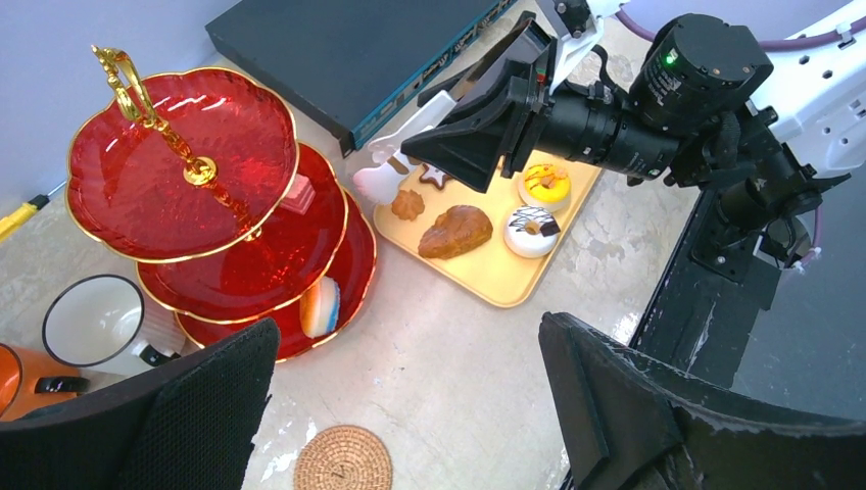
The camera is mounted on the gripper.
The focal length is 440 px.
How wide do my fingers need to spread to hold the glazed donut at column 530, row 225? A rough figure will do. 63 mm
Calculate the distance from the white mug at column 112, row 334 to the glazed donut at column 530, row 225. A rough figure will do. 460 mm
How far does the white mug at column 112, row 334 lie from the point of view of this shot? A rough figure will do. 426 mm
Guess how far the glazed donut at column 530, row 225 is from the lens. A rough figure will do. 538 mm
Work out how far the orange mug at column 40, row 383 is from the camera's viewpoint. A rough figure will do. 402 mm
